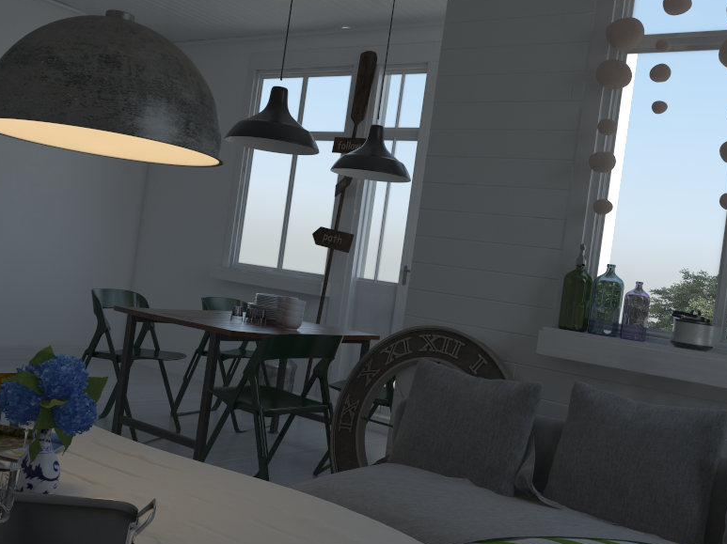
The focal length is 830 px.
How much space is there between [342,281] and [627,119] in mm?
4111

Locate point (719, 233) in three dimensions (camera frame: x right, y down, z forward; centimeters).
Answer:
(160, -17, 376)

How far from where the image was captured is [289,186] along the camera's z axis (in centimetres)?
836

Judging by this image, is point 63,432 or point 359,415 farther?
point 359,415

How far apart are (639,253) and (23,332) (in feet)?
21.9

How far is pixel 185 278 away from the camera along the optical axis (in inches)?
356

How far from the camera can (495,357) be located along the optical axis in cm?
417

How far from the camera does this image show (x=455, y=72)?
4.54m

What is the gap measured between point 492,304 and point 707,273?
1.04m

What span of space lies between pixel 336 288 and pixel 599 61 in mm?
4191

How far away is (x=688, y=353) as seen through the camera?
3.59 metres

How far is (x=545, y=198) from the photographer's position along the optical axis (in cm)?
418

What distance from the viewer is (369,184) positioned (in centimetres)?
780

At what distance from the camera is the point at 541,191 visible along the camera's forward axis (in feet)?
13.8

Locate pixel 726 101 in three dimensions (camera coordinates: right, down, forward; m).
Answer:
(1.64, -0.77, 3.79)

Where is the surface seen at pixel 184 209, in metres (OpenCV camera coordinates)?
(-1.97, -0.70, 9.16)

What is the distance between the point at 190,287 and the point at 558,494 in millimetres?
6247

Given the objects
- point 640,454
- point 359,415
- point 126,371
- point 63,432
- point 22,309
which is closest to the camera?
point 63,432

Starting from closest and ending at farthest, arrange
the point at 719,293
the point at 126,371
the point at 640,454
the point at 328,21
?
1. the point at 640,454
2. the point at 719,293
3. the point at 126,371
4. the point at 328,21

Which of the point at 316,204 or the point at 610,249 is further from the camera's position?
the point at 316,204

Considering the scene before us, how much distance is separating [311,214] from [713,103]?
191 inches

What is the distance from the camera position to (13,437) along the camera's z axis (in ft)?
8.21

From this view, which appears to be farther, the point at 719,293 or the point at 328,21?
the point at 328,21
